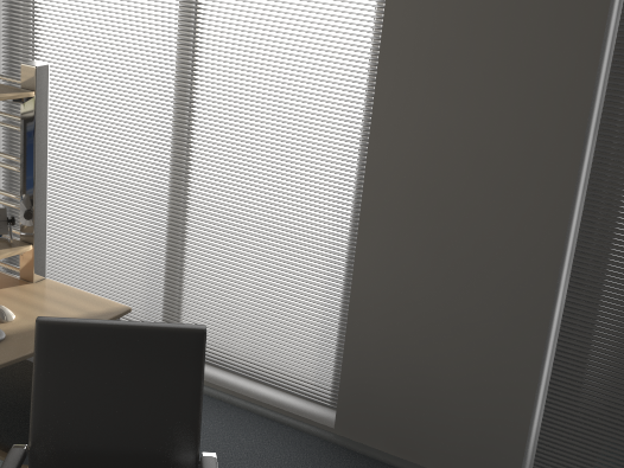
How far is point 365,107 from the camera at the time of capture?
4226 mm

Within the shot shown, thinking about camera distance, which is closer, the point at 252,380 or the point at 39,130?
the point at 39,130

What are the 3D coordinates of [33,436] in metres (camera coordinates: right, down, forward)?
(-0.78, 0.57, 2.92)

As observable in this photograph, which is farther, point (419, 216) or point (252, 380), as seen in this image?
point (252, 380)

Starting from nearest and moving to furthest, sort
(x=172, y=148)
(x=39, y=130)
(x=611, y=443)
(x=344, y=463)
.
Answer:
(x=39, y=130) < (x=611, y=443) < (x=344, y=463) < (x=172, y=148)

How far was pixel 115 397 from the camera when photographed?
9.68 ft

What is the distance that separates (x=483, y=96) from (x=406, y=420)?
4.50ft

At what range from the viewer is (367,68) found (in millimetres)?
4073

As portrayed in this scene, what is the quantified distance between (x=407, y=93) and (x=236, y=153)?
866 millimetres

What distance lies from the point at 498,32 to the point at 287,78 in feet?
3.01

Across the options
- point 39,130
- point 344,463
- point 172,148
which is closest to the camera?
point 39,130

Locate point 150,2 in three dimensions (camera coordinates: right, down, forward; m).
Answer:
(-0.72, -1.03, 4.62)

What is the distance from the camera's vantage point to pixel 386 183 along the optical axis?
13.4 feet

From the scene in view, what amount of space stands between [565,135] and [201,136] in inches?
62.1

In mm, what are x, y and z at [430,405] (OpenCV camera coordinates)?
(469, 687, 4251)

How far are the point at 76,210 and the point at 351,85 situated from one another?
5.32 ft

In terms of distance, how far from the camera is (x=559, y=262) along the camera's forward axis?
384cm

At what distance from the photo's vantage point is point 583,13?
3.58 metres

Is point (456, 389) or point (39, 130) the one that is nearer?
point (39, 130)

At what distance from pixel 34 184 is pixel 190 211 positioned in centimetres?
98

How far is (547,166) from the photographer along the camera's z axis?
12.4ft

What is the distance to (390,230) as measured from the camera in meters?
4.13

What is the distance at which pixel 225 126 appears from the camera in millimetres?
4461
